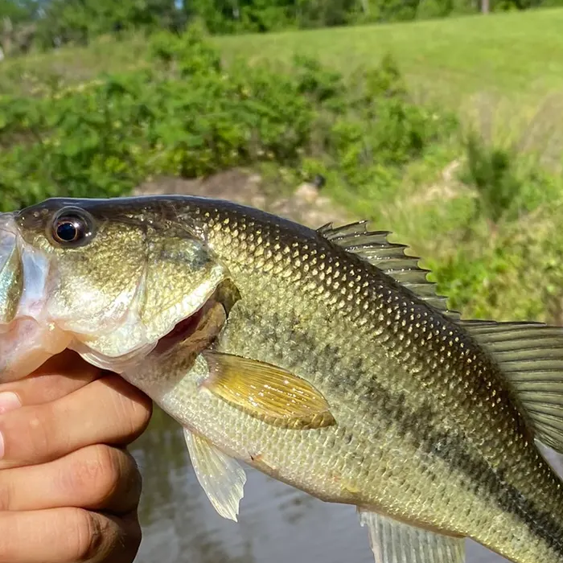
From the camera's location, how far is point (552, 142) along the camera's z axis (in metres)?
13.3

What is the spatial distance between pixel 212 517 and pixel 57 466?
5.46 metres

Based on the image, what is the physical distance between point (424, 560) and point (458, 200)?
9.01 m

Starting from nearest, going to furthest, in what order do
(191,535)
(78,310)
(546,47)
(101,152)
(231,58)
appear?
(78,310)
(191,535)
(101,152)
(231,58)
(546,47)

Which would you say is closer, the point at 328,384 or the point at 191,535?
the point at 328,384

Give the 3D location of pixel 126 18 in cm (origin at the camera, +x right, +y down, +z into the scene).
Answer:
(-857, -1453, 5369)

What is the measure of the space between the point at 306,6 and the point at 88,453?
58.6 meters

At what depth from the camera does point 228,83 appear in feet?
59.9

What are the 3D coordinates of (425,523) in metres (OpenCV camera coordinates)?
(0.31, 0.52, 2.14)

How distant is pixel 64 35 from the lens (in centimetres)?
5730

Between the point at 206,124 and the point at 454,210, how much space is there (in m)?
5.90

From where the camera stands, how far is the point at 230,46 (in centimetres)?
2845

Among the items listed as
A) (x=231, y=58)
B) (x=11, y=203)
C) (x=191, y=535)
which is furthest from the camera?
(x=231, y=58)

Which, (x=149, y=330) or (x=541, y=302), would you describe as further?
(x=541, y=302)

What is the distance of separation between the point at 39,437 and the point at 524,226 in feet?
25.1

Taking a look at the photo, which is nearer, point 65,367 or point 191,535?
point 65,367

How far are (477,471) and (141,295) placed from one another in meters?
0.82

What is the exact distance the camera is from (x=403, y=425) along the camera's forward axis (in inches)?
81.5

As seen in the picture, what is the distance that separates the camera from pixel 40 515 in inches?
77.3

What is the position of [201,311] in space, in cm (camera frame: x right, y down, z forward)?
(-16, 6, 197)

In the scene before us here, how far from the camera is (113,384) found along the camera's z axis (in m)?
2.05

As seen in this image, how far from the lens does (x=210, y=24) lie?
58048mm

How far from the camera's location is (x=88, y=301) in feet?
6.30
